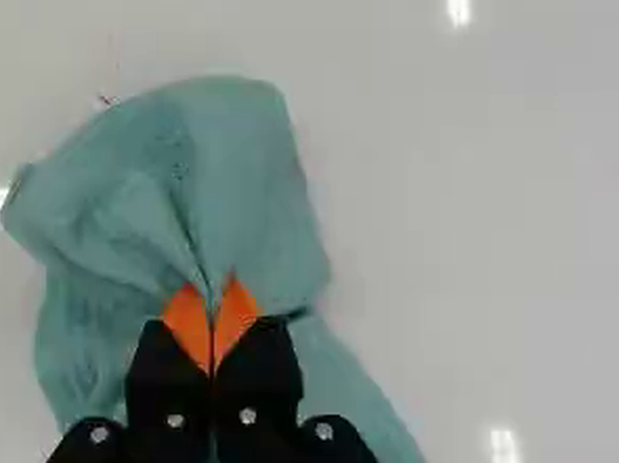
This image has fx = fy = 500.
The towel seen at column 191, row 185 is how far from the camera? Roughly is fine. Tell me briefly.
The distance between the lens and the towel seen at column 191, row 185 is 8 in.
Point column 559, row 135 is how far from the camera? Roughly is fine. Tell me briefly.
The distance between the lens and point column 559, row 135 is 12 in.
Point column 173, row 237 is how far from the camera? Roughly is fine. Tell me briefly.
The distance between the lens and point column 173, row 237 is 8 in.
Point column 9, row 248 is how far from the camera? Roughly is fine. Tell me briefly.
The distance between the lens and point column 9, row 248 is 9 in.
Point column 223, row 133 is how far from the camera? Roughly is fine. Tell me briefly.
The distance between the lens and point column 223, row 133 is 8 in.
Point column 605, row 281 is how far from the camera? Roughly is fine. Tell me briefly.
The distance between the lens and point column 605, row 281 is 12 in.
